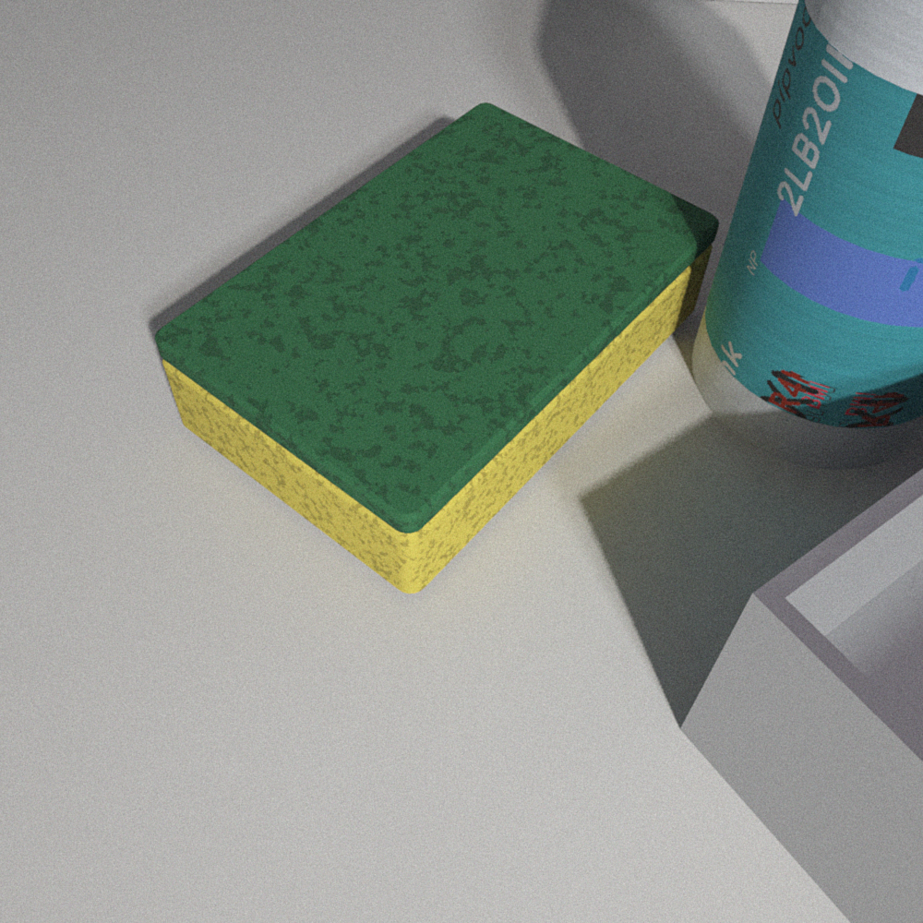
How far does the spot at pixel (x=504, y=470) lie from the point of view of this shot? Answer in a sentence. The camera is separated from the spot at pixel (x=504, y=470) by 19.8 centimetres.
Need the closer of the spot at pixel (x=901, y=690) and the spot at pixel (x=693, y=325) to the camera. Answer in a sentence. From the camera's viewpoint, the closer of the spot at pixel (x=901, y=690) and the spot at pixel (x=693, y=325) is the spot at pixel (x=901, y=690).
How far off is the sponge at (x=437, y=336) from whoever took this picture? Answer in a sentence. In camera coordinates, the sponge at (x=437, y=336) has a depth of 20.2 centimetres.
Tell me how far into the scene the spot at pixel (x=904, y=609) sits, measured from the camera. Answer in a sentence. From the viewpoint of this photo, the spot at pixel (x=904, y=609) is 19.6 centimetres away.
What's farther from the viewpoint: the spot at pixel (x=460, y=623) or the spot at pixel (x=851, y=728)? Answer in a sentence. When the spot at pixel (x=460, y=623) and the spot at pixel (x=851, y=728) are compared by camera distance, the farther is the spot at pixel (x=460, y=623).
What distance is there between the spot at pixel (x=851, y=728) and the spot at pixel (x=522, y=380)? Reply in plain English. Straight-line distance, the spot at pixel (x=851, y=728) to the spot at pixel (x=522, y=380): 8.9 centimetres.
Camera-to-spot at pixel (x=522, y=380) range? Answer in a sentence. The image puts the spot at pixel (x=522, y=380) at a depth of 19.5 centimetres.
